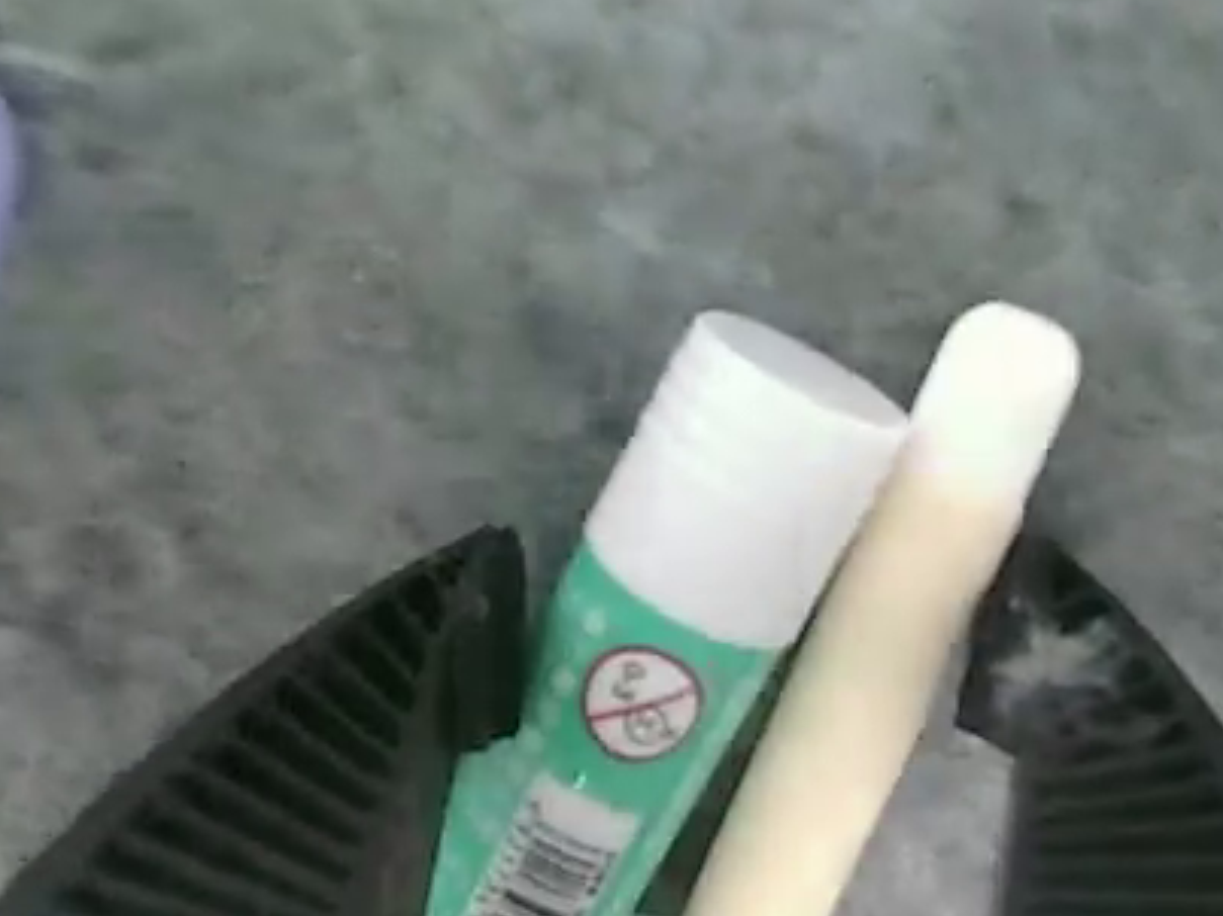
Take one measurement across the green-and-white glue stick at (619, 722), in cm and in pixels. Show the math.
Real size ≈ 1.8 cm
Edges: (531, 677), (714, 772)
Size in the image = √((714 − 531)² + (772 − 677)²) = 206 px
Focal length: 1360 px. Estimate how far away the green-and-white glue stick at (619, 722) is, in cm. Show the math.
Depth = focal length × real size / size in the image = 1360 × 1.8 / 206 = 11.9 cm
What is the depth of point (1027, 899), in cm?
8.8
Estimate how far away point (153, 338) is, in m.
0.134
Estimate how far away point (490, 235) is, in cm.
12.6
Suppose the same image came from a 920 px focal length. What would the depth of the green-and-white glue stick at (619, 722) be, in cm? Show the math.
Depth = focal length × real size / size in the image = 920 × 1.8 / 206 = 8.0 cm
